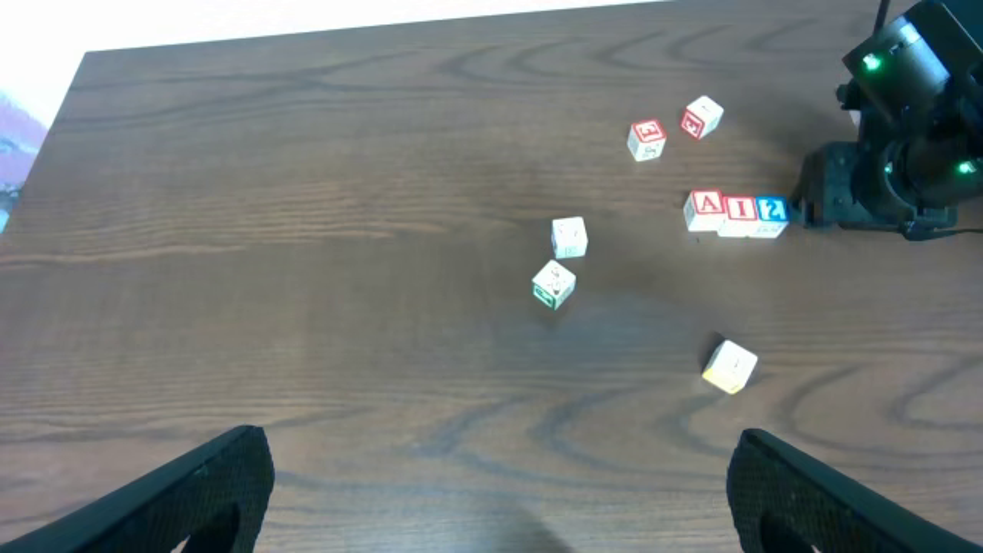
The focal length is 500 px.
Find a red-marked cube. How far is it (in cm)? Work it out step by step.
Pixel: (647, 135)
Edges: (628, 146), (666, 133)
Size in the image = sqrt((666 - 628)^2 + (146 - 133)^2) = 40 px
Real size: about 4.2 cm
Depth = focal length * real size / size in the image = 500 * 4.2 / 40 = 52.5 cm
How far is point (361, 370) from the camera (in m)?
0.468
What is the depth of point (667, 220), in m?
0.526
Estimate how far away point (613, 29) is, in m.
0.666
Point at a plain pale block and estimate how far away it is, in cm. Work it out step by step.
Pixel: (569, 228)
Edges: (566, 218), (572, 257)
Size in the image = sqrt((572 - 566)^2 + (257 - 218)^2) = 39 px
Real size: about 3.9 cm
Depth = focal length * real size / size in the image = 500 * 3.9 / 39 = 50.0 cm
